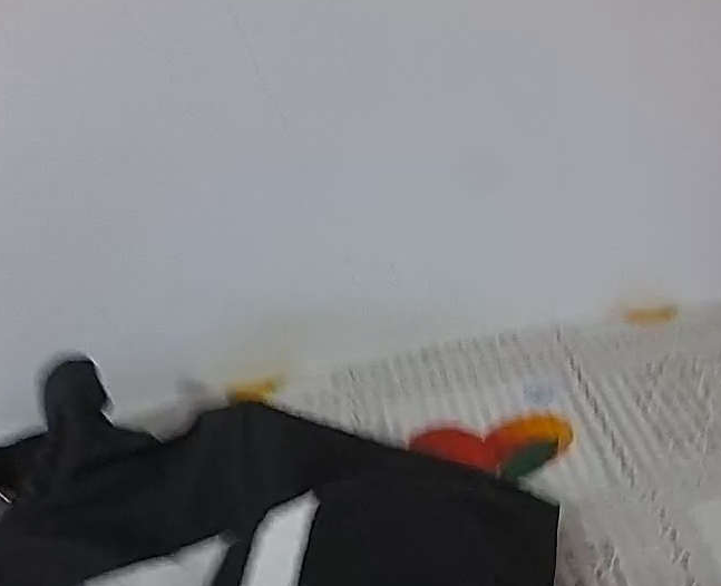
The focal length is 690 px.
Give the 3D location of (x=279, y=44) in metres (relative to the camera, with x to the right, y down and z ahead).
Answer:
(-0.037, -0.119, 0.307)

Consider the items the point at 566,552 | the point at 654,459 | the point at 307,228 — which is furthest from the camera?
the point at 307,228

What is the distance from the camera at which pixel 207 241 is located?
0.349 m

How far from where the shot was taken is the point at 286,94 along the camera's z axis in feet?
1.044

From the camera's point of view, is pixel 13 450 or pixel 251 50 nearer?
pixel 251 50

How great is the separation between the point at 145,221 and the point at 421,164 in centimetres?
14.1

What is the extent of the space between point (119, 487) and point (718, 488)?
28.3 cm

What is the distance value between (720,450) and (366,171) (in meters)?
0.218

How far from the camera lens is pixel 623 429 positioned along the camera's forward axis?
318mm

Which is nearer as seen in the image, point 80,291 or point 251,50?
point 251,50

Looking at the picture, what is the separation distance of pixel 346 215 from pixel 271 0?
11.5 centimetres

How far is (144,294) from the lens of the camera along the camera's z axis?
1.179 ft

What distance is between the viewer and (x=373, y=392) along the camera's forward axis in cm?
38.6

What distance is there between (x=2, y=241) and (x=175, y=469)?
16.0cm

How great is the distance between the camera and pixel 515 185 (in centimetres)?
34.5

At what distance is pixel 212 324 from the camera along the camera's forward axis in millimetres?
370

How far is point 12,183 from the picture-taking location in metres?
0.324

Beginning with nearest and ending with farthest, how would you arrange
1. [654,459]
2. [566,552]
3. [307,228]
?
[566,552] < [654,459] < [307,228]

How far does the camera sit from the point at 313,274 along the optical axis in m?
0.362

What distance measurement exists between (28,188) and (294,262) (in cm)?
14.6

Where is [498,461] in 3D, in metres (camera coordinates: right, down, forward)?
(0.066, 0.079, 0.315)

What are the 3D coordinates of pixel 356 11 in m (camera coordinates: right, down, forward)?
(-0.002, -0.133, 0.302)

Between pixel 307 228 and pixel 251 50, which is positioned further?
pixel 307 228
